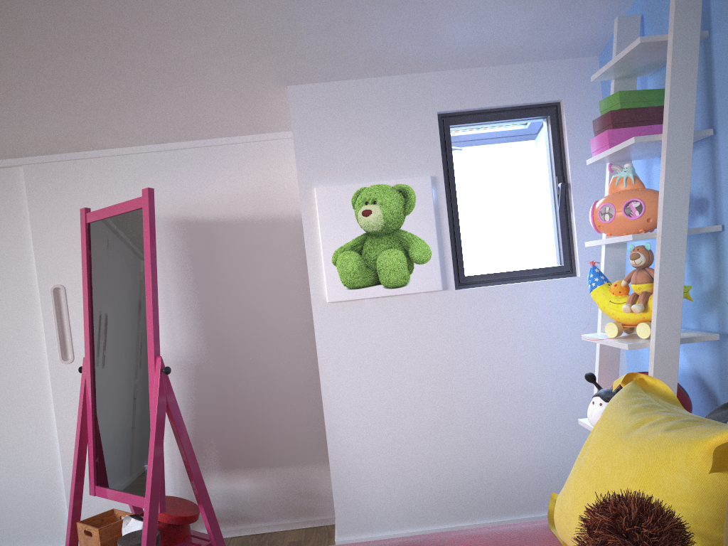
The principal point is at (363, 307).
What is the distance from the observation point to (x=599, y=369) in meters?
2.12

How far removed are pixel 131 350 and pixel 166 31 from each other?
1.10 m

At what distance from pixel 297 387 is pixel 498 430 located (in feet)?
2.95

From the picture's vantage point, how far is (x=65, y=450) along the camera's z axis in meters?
2.78

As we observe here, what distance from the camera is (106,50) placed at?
2.07 meters

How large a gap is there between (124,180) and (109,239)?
46cm

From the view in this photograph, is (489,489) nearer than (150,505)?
No

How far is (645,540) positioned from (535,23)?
194cm

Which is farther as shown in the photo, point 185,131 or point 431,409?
point 185,131

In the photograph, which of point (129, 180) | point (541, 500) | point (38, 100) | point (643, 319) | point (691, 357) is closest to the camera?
point (643, 319)

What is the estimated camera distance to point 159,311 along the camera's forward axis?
277cm

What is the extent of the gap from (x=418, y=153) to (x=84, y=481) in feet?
6.63

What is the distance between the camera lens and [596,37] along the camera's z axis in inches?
91.1

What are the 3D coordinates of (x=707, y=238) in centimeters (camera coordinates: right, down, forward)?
(101, -20, 186)

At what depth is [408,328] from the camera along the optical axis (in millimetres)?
2450

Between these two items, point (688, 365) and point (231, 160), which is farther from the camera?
point (231, 160)

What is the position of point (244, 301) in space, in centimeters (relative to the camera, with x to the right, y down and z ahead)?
(-53, -3, 279)

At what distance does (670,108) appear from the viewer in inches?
67.9

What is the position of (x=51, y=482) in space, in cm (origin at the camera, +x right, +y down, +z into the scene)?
(-139, 78, 280)

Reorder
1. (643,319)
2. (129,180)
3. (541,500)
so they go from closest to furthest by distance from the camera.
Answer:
(643,319) → (541,500) → (129,180)

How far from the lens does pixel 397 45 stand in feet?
7.30

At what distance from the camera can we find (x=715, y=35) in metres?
1.72

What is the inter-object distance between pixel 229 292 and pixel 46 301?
79cm
